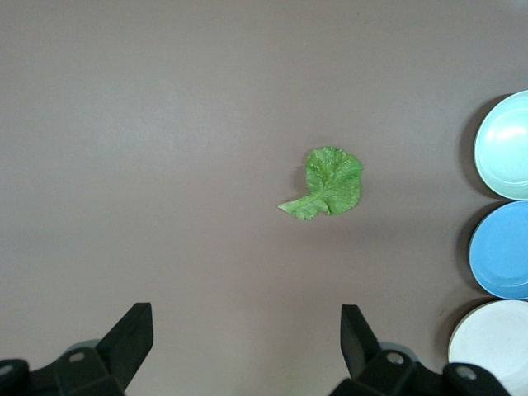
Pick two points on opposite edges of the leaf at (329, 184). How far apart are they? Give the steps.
True span ≈ 14.4 cm
Opposite edges: (309, 219), (348, 153)
Span in the image = sqrt((348 - 309)^2 + (219 - 153)^2) = 77 px
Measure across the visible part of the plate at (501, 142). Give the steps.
True span ≈ 16.9 cm
Opposite edges: (501, 101), (501, 195)
Span in the image = 195 - 101 = 94 px
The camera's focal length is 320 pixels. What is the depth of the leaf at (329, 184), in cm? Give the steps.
Depth = focal length * true span / span in the image = 320 * 14.4 / 77 = 59.8 cm
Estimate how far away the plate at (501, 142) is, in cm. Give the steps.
Depth = focal length * true span / span in the image = 320 * 16.9 / 94 = 57.5 cm
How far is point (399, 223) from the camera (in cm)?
62.4
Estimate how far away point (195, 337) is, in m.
0.658
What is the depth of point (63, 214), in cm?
61.9
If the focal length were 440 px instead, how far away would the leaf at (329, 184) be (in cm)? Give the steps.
Depth = focal length * true span / span in the image = 440 * 14.4 / 77 = 82.3 cm
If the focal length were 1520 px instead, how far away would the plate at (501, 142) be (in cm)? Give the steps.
Depth = focal length * true span / span in the image = 1520 * 16.9 / 94 = 273.3 cm
